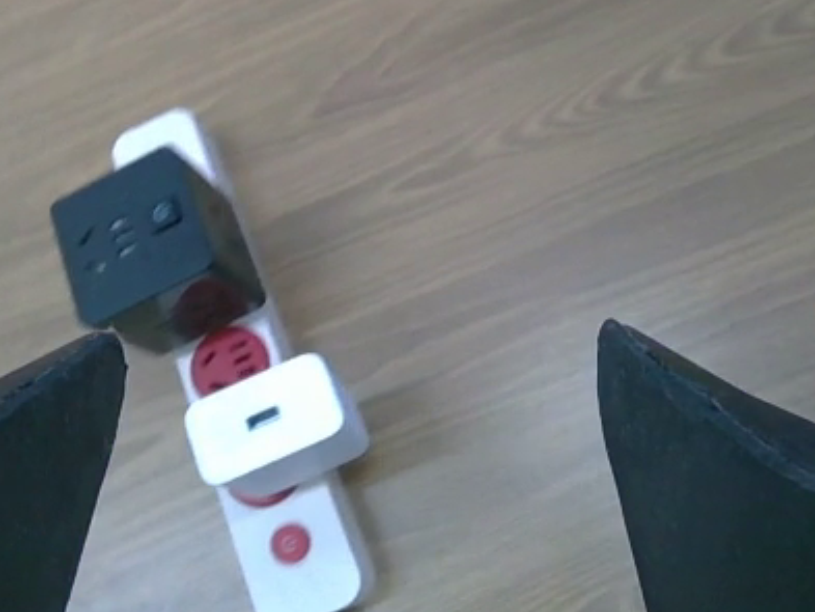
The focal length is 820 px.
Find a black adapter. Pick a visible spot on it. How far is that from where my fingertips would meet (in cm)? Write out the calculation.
Where the fingertips would meet: at (356, 348), depth ≈ 14.9 cm
Black adapter: at (154, 247), depth ≈ 31.3 cm
Forward = object depth − fingertip depth = 31.3 − 14.9 = 16.4 cm
Right of the fingertips ≈ -8.3 cm
Down from the fingertips ≈ -1.7 cm
Distance = √(forward² + right² + down²) = √(16.4² + (-8.3)² + (-1.7)²) = 18.5 cm
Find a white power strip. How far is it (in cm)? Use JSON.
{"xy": [305, 563], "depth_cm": 32.8}
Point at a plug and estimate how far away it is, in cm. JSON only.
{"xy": [272, 432], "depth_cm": 28.6}
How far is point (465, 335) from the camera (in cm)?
37.8
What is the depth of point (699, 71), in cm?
40.2
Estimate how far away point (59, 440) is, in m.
0.122
